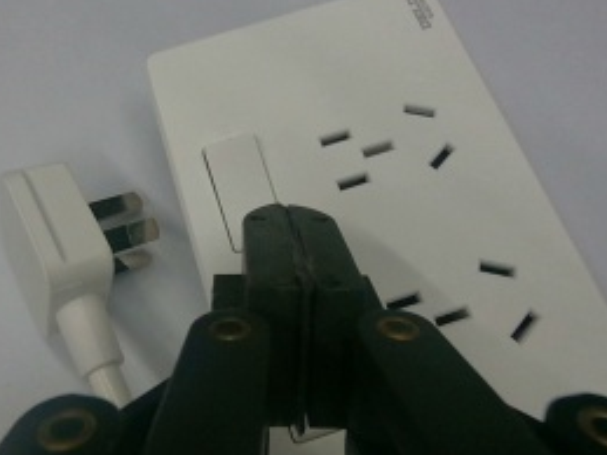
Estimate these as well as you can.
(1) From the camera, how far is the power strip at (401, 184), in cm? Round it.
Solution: ~13 cm.
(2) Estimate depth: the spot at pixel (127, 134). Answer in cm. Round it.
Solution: ~16 cm.
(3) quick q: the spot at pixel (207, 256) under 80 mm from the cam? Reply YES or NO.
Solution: NO.
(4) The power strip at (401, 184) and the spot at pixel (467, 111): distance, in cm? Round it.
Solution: ~3 cm.
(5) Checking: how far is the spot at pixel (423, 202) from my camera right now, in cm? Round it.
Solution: ~13 cm.
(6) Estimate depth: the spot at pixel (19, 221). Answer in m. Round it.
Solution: ~0.11 m.
